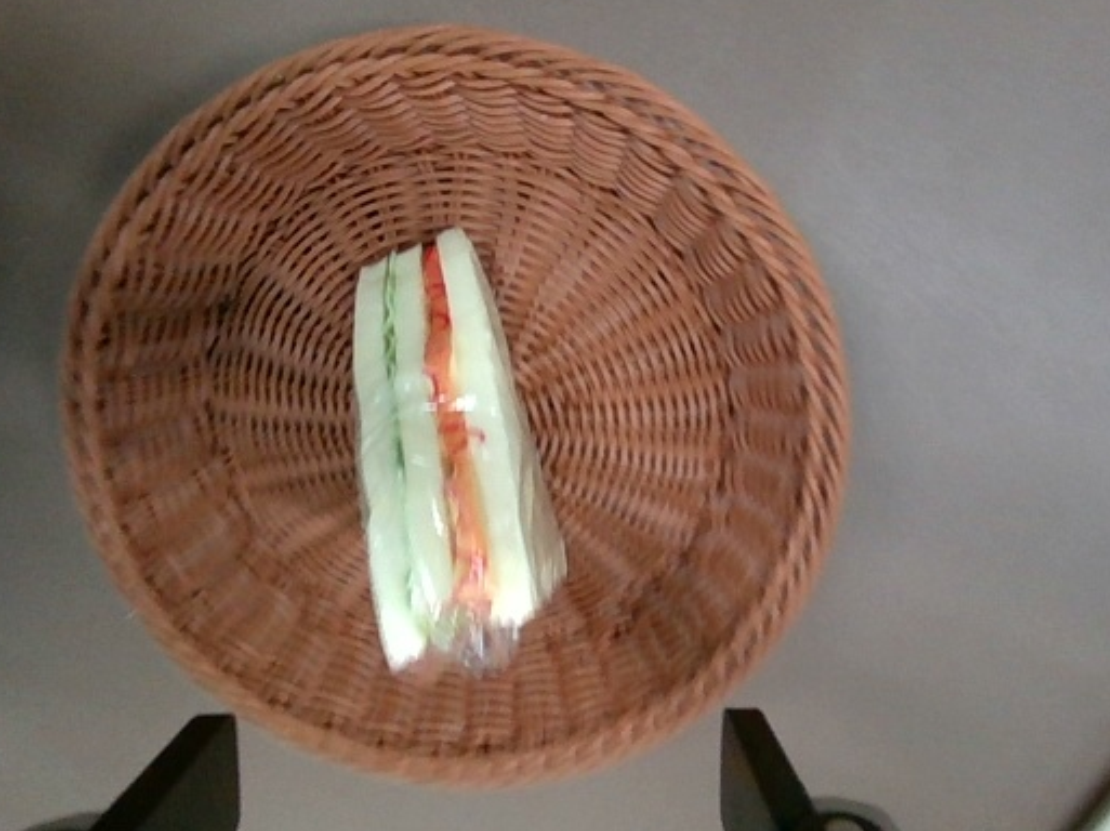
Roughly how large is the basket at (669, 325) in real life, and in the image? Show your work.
Actual size: about 29.1 cm
Edge pixels: (65, 353), (845, 459)
Size in pixels = sqrt((845 - 65)^2 + (459 - 353)^2) = 787 px
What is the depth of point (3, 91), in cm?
33.4
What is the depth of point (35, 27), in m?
0.329
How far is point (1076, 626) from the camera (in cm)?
39.0
